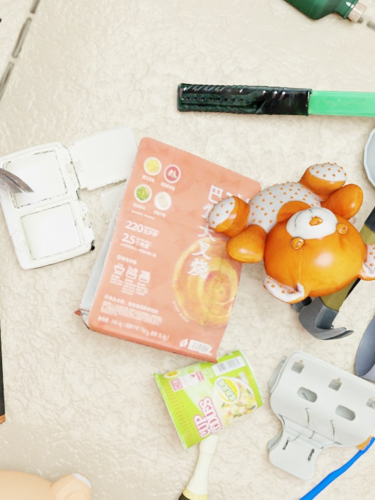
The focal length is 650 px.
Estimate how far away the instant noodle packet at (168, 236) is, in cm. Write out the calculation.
Endpoints: (210, 162), (142, 345)
True size ≈ 22.3 cm
Apparent size = sqrt((210 - 142)^2 + (345 - 162)^2) = 195 px
Distance = focal length * true size / apparent size = 650 * 22.3 / 195 = 74.3 cm
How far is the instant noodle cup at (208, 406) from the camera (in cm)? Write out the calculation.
Endpoints: (168, 412), (254, 376)
True size ≈ 10.9 cm
Apparent size = sqrt((254 - 168)^2 + (412 - 376)^2) = 93 px
Distance = focal length * true size / apparent size = 650 * 10.9 / 93 = 76.2 cm
